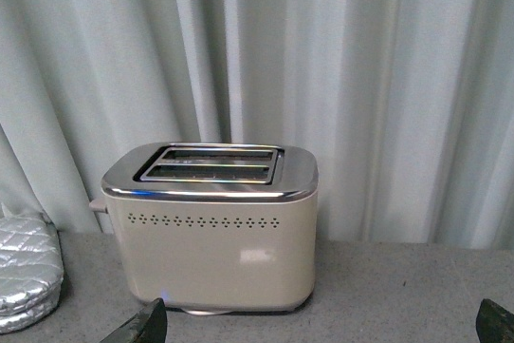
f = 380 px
> Edge to edge, how wide is the toaster near (x=213, y=219) (mm)? Leave out the unit.
233
> I want to know how far the toaster near (x=213, y=219) is from the camera. In mm, please. Leave out the unit.
410
